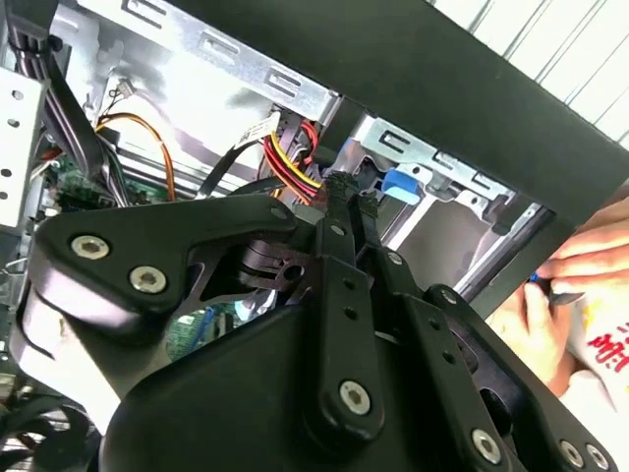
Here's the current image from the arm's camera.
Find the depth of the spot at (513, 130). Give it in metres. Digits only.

0.145

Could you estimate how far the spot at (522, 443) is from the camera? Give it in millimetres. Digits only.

85

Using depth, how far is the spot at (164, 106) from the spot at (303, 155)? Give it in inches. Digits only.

5.1

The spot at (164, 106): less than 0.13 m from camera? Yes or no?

no

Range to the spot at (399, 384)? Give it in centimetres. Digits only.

8.0

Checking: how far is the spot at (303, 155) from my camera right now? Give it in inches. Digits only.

8.8

